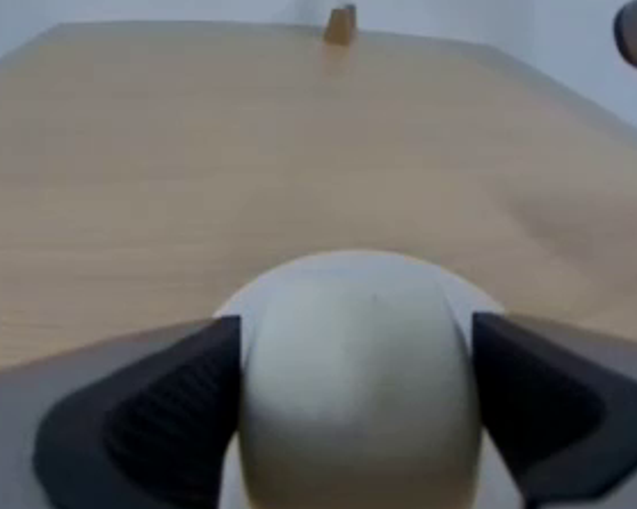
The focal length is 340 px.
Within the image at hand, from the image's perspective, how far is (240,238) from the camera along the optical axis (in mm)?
204

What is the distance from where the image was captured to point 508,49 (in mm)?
694

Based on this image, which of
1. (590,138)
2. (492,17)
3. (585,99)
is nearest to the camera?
(590,138)

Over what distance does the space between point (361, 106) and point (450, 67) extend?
0.272 metres

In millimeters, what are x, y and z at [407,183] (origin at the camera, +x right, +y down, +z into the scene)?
(69, -53, 257)

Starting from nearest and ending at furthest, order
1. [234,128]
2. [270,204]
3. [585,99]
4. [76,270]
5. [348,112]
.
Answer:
[76,270] → [270,204] → [234,128] → [348,112] → [585,99]

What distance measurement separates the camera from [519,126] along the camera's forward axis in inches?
14.07

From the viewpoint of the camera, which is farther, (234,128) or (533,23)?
(533,23)

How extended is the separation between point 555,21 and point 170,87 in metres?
0.977

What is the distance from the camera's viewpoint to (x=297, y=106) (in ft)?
1.062

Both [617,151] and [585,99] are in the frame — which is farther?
[585,99]

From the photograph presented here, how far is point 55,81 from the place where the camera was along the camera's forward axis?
1.001ft

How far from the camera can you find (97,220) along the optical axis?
0.645ft

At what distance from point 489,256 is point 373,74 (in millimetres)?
322

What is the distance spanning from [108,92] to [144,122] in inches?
3.40

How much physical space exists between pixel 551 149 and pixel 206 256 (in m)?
0.369

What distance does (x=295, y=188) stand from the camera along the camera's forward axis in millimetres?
239

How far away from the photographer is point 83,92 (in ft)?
0.969

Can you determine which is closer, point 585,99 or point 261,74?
point 261,74

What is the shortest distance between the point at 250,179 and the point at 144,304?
4.46 inches

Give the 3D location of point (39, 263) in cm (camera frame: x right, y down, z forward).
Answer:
(-15.5, 1.4, 17.0)

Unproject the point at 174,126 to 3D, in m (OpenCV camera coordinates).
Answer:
(-0.127, -0.106, 0.273)

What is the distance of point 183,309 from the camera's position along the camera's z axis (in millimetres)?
170
